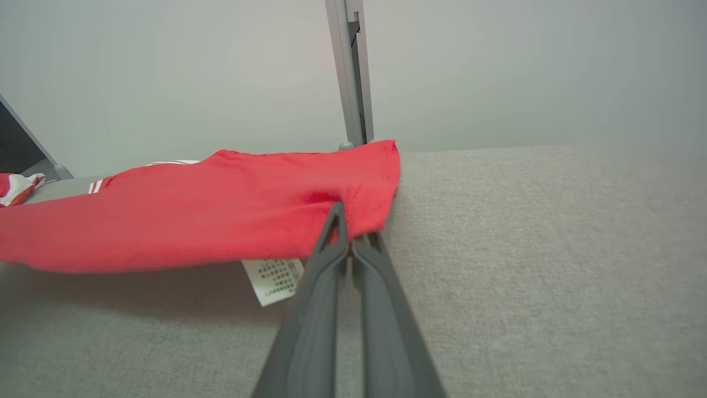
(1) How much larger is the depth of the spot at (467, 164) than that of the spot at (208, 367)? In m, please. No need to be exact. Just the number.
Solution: 0.15
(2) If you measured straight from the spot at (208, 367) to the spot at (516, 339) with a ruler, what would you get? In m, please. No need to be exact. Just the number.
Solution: 0.18
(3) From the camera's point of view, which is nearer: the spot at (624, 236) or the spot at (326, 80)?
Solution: spot at (624, 236)
